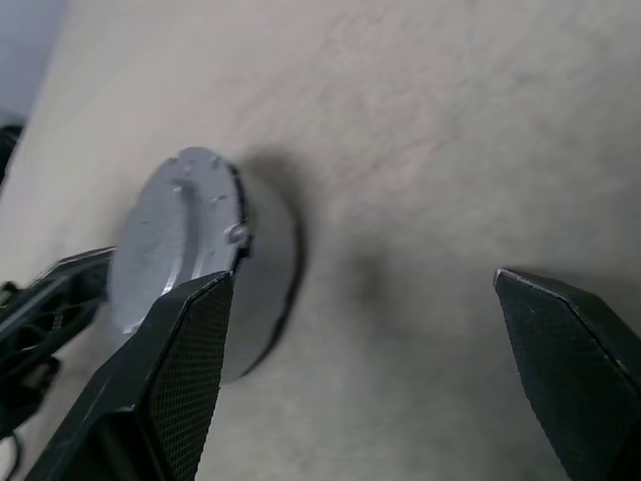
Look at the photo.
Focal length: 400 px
Q: Tell me by how much the spot at (398,97) is farther from the camera than the spot at (625,228).
A: Looks like 5.3 cm.
Q: is the spot at (305,422) closer than 30 cm to the camera
A: yes
Q: Need depth of the spot at (393,60) from the camera.
A: Maybe 15.4 cm.
Q: Compute the depth of the spot at (477,255) in camera coordinates.
A: The spot at (477,255) sits about 11.2 cm away.
Q: What's the depth of the spot at (488,122) in this frame?
A: Close to 12.3 cm.
Q: distance the spot at (488,122) and the spot at (467,230)
A: About 3.6 cm apart.
